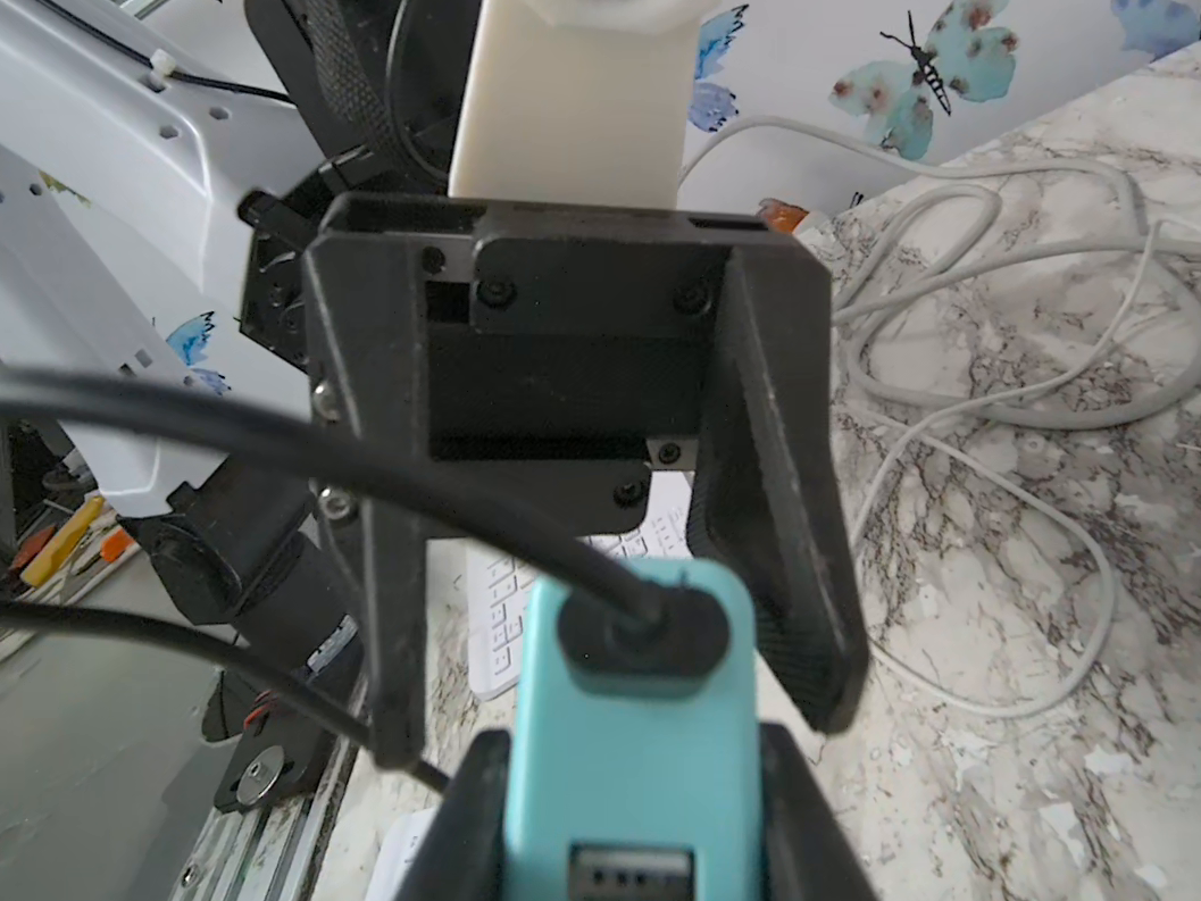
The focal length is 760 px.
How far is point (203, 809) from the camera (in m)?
0.441
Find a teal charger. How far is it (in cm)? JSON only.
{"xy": [631, 897], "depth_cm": 6.7}
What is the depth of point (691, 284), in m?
0.142
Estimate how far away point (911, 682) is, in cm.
29.3
